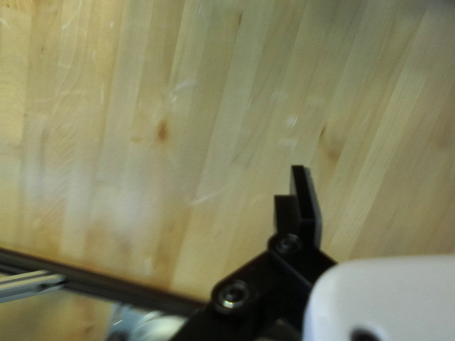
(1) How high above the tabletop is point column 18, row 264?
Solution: 1.6 centimeters
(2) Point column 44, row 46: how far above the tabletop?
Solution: 0.0 centimeters
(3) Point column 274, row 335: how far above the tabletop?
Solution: 1.9 centimeters
